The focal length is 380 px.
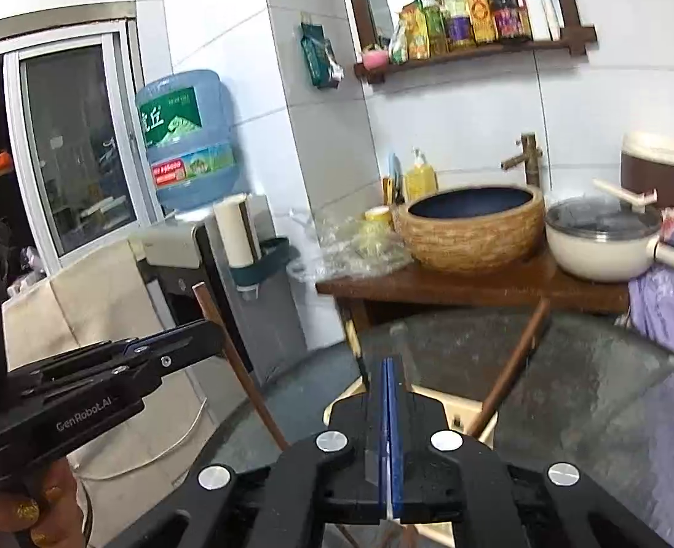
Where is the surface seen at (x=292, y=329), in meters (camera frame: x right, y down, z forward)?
(-0.149, 0.184, 1.243)

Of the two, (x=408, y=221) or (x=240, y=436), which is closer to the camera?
(x=240, y=436)

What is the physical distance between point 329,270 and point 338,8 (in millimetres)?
892

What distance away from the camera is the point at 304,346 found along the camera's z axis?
1.29 m

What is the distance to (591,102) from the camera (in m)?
0.82

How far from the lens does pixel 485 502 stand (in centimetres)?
5.9

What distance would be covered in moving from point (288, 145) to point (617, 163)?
0.95 m

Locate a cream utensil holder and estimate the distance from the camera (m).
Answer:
(463,411), 0.301 m

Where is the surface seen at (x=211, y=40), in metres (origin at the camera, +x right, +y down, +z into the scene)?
(-0.414, -0.717, 0.976)

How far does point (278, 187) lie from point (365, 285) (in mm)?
381

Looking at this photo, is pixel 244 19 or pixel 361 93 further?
pixel 361 93

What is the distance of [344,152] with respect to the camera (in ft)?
3.77

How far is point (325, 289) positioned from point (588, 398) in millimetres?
745

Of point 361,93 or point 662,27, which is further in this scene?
point 361,93

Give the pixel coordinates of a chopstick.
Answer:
(248, 382)

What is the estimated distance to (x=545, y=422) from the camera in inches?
16.33

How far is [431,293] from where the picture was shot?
0.85 metres

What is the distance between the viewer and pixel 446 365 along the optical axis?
0.59 meters

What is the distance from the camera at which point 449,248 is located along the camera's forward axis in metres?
0.82
